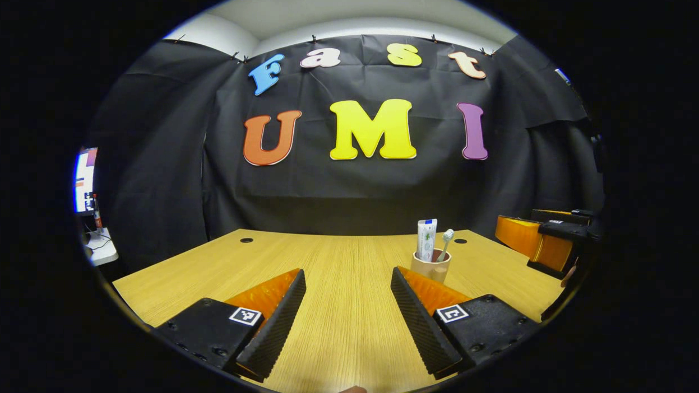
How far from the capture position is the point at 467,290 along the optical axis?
0.283 m

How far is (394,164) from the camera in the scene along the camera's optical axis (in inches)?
27.11

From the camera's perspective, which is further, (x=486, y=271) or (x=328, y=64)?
(x=328, y=64)

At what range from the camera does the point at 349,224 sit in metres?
0.713

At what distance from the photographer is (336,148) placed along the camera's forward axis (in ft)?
2.289

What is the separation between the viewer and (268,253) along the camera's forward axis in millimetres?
529

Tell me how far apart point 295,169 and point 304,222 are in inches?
9.97

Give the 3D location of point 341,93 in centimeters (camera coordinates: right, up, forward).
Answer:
(-3.7, 52.4, 68.1)

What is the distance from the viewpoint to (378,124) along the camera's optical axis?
0.683 meters

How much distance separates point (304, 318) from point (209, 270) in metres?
0.336

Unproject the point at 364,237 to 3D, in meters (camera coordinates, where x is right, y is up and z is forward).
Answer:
(0.062, -0.187, 0.709)

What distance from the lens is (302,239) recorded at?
66.6 cm

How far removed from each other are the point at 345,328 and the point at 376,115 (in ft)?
2.613

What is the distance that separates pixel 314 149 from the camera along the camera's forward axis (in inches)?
28.20

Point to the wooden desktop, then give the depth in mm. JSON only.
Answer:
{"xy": [339, 273], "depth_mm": 431}

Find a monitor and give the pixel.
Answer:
(85,181)

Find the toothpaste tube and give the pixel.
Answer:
(426, 239)

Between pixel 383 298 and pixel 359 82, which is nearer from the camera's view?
pixel 383 298

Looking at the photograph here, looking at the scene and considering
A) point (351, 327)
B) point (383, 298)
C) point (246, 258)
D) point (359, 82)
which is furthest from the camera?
point (359, 82)

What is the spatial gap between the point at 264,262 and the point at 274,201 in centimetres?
33.7
